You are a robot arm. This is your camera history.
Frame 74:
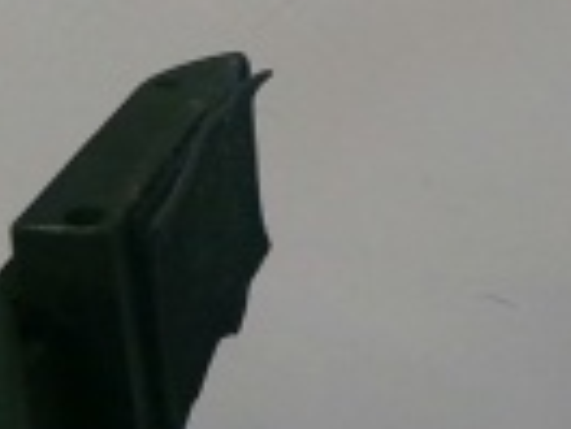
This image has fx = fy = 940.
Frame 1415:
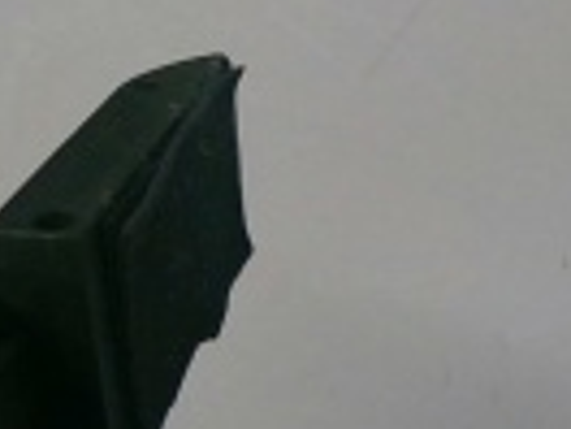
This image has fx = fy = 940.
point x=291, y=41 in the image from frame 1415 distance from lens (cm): 27.7
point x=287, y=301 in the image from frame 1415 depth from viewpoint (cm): 21.2
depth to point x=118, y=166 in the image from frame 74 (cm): 8.1
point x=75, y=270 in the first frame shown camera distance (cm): 7.4
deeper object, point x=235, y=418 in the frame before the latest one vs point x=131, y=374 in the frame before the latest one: point x=235, y=418 in the frame before the latest one
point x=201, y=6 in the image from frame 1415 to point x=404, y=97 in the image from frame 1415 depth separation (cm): 6.0
